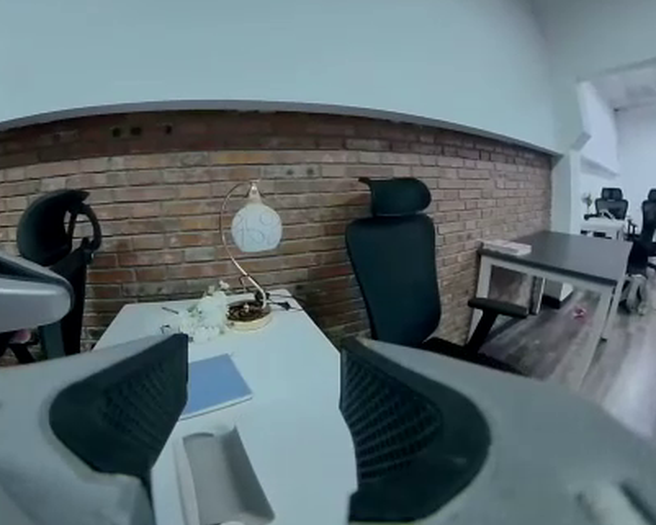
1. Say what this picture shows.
It shows a robot gripper's view of a white table with a lamp, white flowers and a blue flat item on it, in a room with office chairs.
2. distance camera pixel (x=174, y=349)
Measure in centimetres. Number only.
7.9
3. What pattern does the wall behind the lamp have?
It has rows of reddish-brown bricks with pale mortar lines between them.
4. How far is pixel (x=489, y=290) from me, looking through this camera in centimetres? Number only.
152.0
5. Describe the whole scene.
Two dark gripper fingers reach over a white table that holds a curved lamp, white flowers, a blue flat item and a grey tray-like object. Black office chairs stand near a brick wall with a plain pale surface above it. To the right there is a dark-topped table, and beyond it an opening shows more chairs in a bright area.
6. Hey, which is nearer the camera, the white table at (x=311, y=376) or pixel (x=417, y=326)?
white table at (x=311, y=376)
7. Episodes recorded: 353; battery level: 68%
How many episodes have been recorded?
353 episodes
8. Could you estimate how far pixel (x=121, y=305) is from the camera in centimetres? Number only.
72.4
